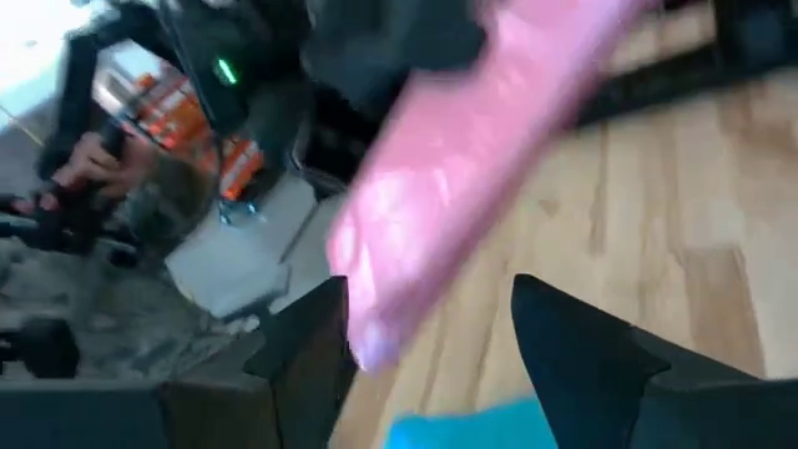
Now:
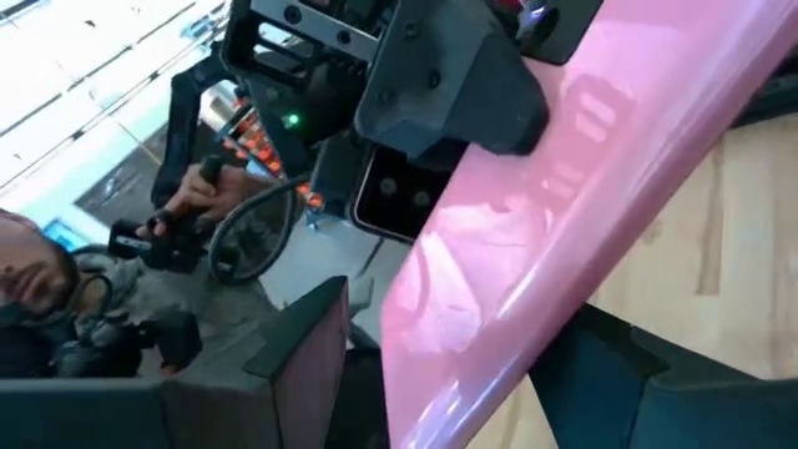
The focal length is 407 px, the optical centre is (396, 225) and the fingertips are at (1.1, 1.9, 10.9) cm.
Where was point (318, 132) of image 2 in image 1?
[257, 79]
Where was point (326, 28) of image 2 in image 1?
out of view
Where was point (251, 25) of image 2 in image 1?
out of view
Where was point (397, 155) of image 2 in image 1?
[337, 104]
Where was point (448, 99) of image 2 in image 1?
[397, 34]
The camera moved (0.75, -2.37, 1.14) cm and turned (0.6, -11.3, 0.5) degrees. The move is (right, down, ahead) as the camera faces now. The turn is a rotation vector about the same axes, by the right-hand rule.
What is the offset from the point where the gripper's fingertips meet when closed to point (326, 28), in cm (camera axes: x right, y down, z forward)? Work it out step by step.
In image 1: out of view, so can't triangulate
Estimated depth ≈ 14.5 cm
Right of the camera = (x - centre x) × depth / focal length = (326 - 396) × 14.5 / 407 = -2.5 cm
Down from the camera = (y - centre y) × depth / focal length = (28 - 225) × 14.5 / 407 = -7.0 cm
Offset = (right, down, depth) - fingertips = (-2.5, -7.0, 14.5) - (1.1, 1.9, 10.9) = (-3.6, -8.9, 3.6) cm
Is that point where the fingertips would close? no
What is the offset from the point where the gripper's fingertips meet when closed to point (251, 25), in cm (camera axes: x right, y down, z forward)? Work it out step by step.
In image 1: out of view, so can't triangulate
Estimated depth ≈ 15.3 cm
Right of the camera = (x - centre x) × depth / focal length = (251 - 396) × 15.3 / 407 = -5.5 cm
Down from the camera = (y - centre y) × depth / focal length = (25 - 225) × 15.3 / 407 = -7.5 cm
Offset = (right, down, depth) - fingertips = (-5.5, -7.5, 15.3) - (1.1, 1.9, 10.9) = (-6.6, -9.4, 4.4) cm
Is that point where the fingertips would close? no
